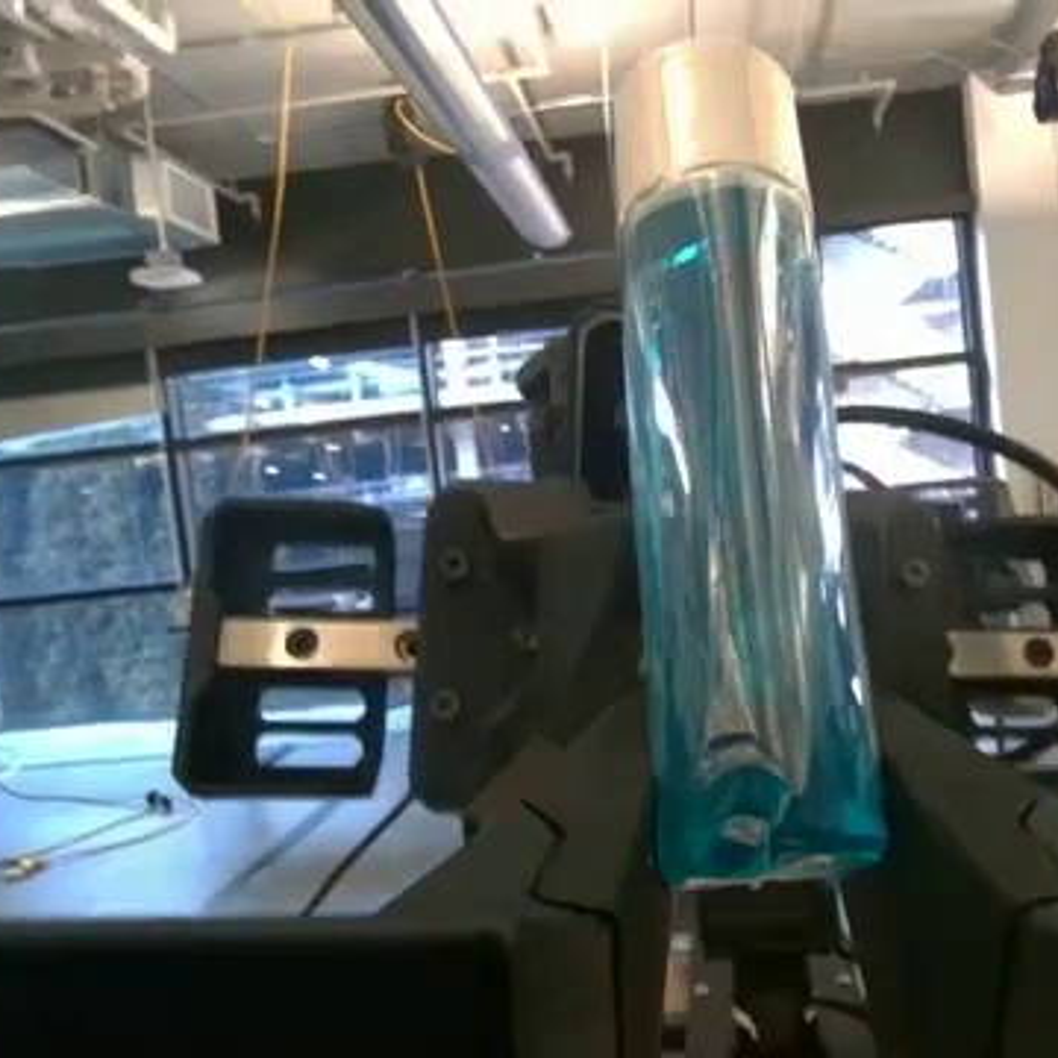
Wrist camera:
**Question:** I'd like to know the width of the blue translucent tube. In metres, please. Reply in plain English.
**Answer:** Edge to edge, the blue translucent tube spans 0.019 m.

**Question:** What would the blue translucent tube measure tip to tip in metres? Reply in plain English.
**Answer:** The longest side of the blue translucent tube is approximately 0.067 m.

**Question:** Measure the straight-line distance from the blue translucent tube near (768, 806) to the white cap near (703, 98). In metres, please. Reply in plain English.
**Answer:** As the crow flies, the blue translucent tube near (768, 806) to the white cap near (703, 98) is 0.072 m.

